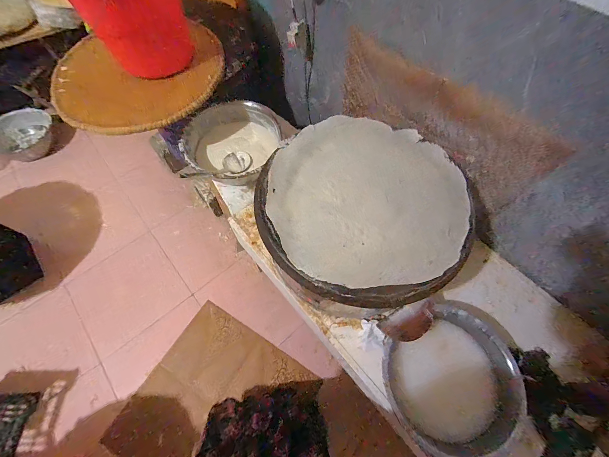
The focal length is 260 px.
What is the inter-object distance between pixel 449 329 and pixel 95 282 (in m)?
1.785

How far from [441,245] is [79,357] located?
5.648ft

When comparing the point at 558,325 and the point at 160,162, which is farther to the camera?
the point at 160,162

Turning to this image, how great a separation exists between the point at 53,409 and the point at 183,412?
0.587 meters

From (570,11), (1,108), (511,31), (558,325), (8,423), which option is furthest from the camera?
(1,108)

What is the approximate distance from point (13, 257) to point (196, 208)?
37.36 inches

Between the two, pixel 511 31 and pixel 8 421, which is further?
pixel 8 421

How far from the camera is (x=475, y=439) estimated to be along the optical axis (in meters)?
0.694

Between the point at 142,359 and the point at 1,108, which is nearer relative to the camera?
the point at 142,359

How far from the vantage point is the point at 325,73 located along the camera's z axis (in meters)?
1.049

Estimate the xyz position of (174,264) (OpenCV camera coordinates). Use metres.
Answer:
(-0.766, 0.211, 1.547)

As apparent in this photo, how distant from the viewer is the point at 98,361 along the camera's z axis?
1.326 m

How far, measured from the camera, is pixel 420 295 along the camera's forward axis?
58.0 cm

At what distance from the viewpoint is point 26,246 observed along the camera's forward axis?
4.794 feet

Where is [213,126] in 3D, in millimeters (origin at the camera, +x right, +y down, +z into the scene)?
(-377, -426, 1094)

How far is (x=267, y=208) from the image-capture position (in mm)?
628

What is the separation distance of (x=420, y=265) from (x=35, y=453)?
67.03 inches

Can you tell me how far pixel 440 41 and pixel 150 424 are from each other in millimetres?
1754

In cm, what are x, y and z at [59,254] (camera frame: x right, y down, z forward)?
(-145.4, 15.2, 156.0)

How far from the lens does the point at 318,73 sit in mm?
1074

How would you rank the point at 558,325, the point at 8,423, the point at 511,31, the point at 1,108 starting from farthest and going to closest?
the point at 1,108
the point at 8,423
the point at 558,325
the point at 511,31

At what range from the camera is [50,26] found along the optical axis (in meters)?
1.662

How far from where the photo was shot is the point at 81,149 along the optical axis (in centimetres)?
213.7
